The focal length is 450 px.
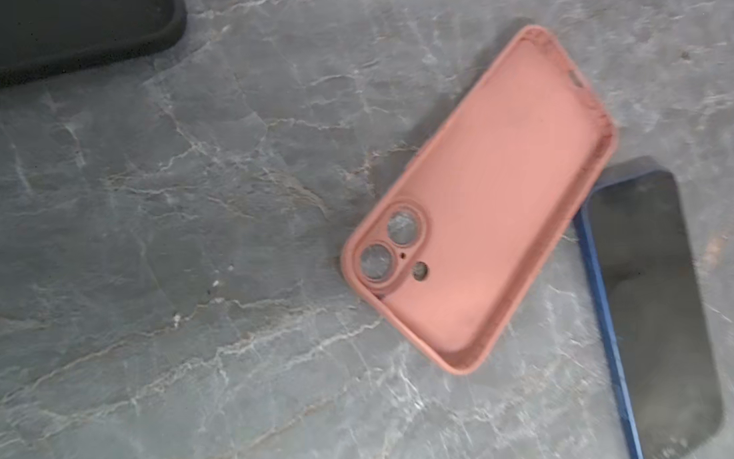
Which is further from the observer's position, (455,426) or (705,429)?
(705,429)

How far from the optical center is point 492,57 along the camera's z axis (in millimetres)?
209

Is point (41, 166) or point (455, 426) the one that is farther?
point (455, 426)

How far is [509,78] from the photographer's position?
208 mm

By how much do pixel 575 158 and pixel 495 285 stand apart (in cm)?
7.8

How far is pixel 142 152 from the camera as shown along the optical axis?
0.558 feet

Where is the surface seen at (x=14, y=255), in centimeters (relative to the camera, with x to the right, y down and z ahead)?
(-10.3, 0.8, 15.9)

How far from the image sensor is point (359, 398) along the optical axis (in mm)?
179

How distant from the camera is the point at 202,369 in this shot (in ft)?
0.55

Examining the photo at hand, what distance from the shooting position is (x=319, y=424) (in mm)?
174

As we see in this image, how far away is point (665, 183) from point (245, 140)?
0.21m

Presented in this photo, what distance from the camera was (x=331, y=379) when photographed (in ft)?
0.58

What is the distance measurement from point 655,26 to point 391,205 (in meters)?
0.20

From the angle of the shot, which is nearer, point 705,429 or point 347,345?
point 347,345

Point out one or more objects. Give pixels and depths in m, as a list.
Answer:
- pink case (487, 196): 0.201 m
- blue-edged black phone (653, 323): 0.210 m
- grey white-veined table (79, 265): 0.163 m

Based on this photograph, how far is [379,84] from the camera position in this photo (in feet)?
0.64

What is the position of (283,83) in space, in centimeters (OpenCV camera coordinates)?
(-3.0, -5.2, 18.4)

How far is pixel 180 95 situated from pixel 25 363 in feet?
0.30
